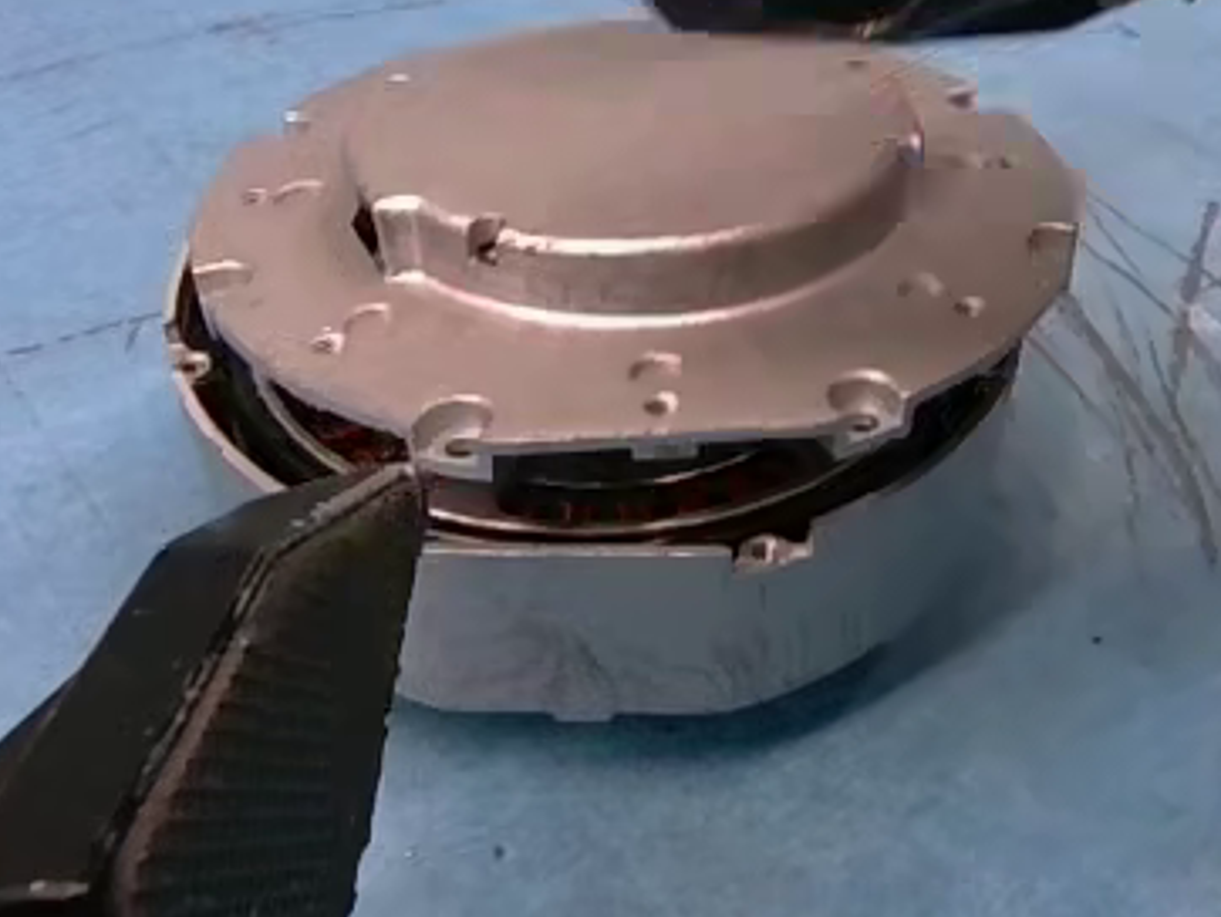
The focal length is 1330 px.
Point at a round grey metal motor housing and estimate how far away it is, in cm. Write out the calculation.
Position in the image: (683, 301)
Edges: (171, 330), (997, 409)
Size in pixels = sqrt((997 - 171)**2 + (409 - 330)**2) = 830 px
Real size ~ 8.4 cm
Distance = focal length * real size / size in pixels = 1330 * 8.4 / 830 = 13.5 cm
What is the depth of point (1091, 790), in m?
0.137
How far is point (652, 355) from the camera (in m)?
0.120
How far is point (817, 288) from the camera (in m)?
0.129
